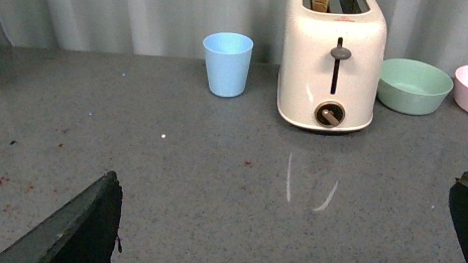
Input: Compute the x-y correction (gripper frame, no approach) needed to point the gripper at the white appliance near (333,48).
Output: 92 millimetres right and 114 millimetres down
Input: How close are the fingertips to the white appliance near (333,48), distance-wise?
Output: Around 396 millimetres
